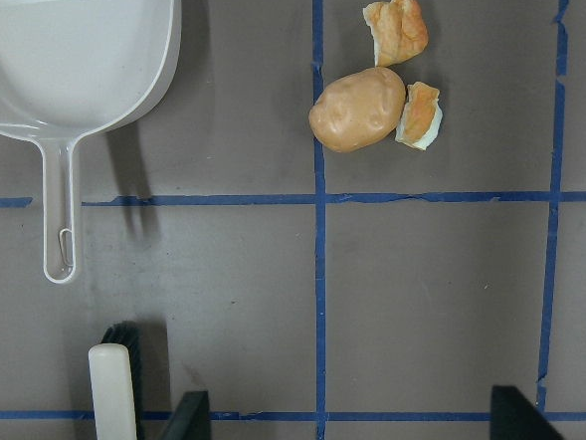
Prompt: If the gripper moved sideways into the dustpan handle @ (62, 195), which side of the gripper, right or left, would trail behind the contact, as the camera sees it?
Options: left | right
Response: right

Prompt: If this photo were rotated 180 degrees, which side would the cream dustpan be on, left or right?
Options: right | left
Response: right

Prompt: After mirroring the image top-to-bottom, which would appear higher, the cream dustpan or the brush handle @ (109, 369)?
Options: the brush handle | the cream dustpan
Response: the brush handle

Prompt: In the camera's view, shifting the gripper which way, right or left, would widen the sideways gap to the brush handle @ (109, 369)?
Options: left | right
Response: right

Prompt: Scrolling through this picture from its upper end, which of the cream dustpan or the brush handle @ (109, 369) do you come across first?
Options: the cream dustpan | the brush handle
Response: the cream dustpan

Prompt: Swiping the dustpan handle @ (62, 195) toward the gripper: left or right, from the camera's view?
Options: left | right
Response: right

